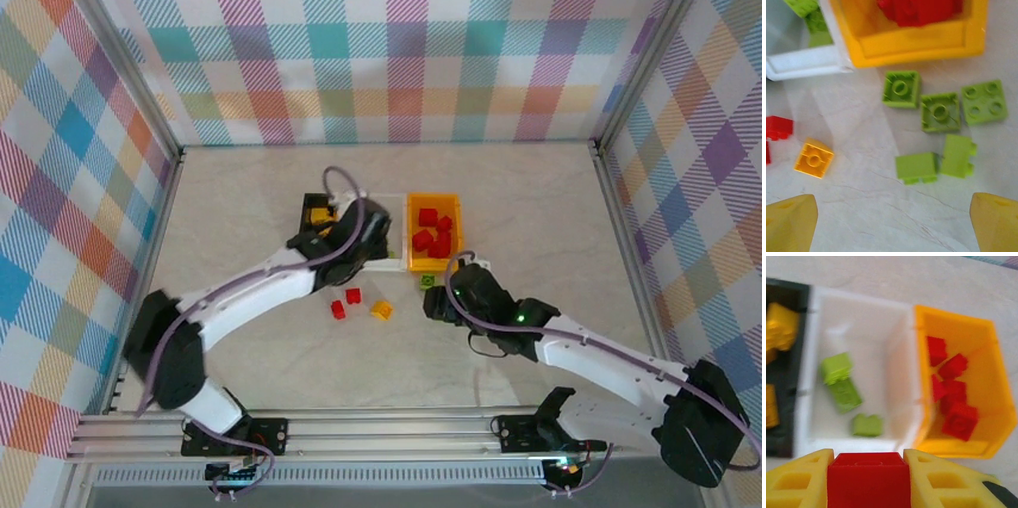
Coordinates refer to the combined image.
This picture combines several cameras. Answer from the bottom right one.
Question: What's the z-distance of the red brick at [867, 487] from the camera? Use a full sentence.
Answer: The red brick at [867, 487] sits 74 mm from the camera.

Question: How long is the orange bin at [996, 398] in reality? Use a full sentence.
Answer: The estimate for the length of the orange bin at [996, 398] is 180 mm.

